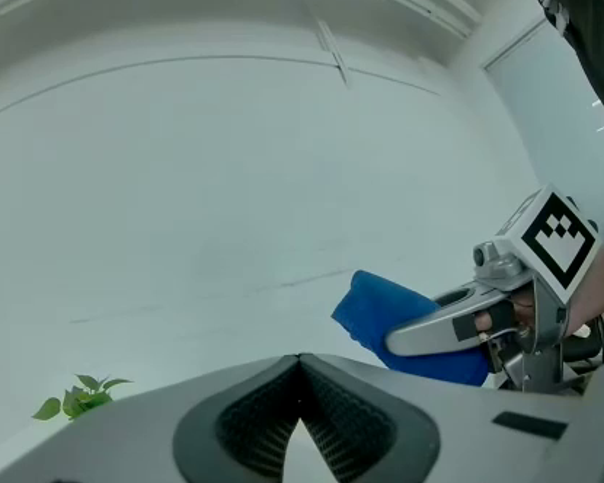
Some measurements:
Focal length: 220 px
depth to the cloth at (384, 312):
7.2 in
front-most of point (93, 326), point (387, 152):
point (93, 326)
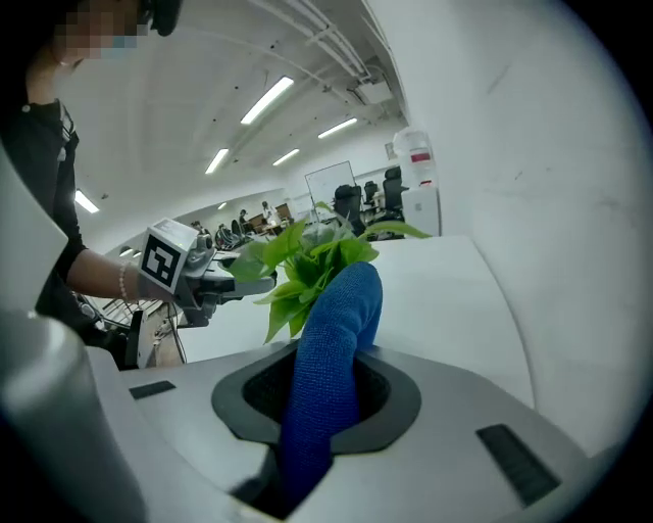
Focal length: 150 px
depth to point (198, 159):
131.5 in
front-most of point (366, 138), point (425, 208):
point (425, 208)
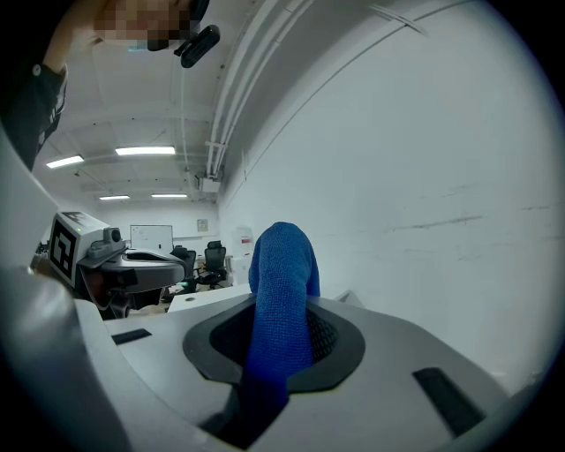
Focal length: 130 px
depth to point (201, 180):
134.9 in
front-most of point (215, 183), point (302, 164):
point (302, 164)
